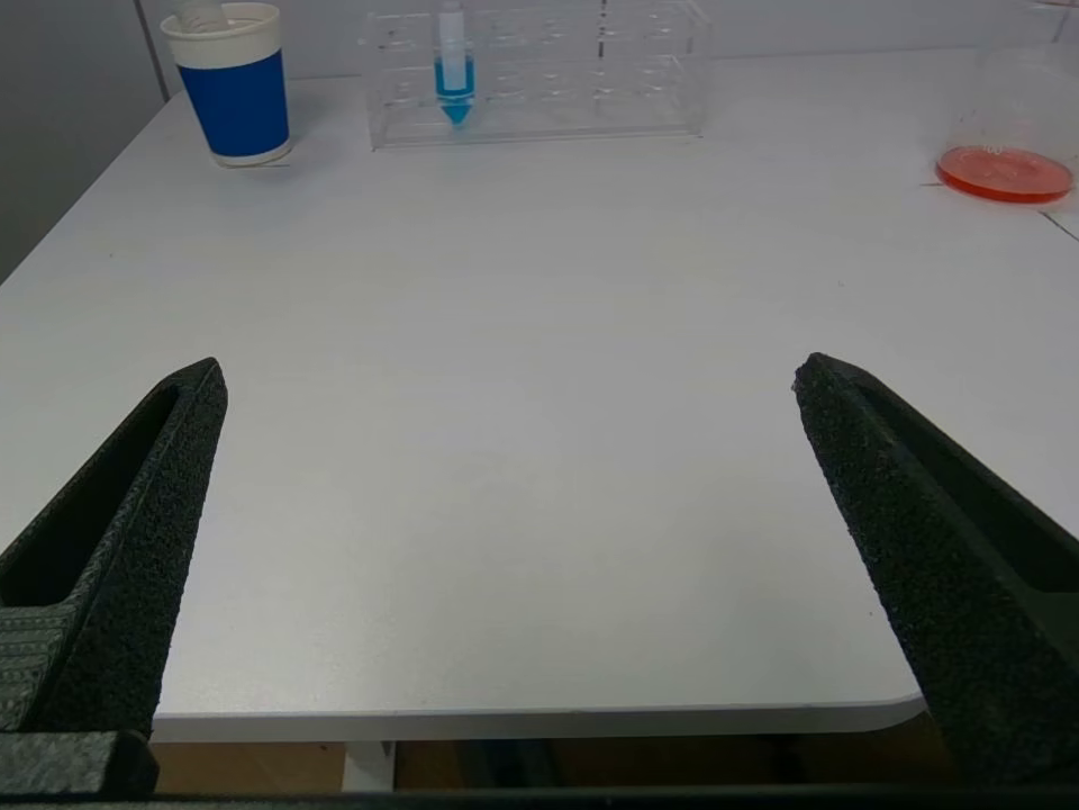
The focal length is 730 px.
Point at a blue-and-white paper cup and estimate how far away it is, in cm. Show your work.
Location: (227, 60)
Edges: (190, 96), (284, 73)
Apparent size = √((284 − 190)² + (96 − 73)²) = 97 px
True size ≈ 6.5 cm
Depth = focal length × true size / apparent size = 730 × 6.5 / 97 = 48.9 cm
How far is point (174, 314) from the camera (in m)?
0.381
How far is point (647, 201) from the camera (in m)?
0.447
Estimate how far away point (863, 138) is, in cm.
50.4
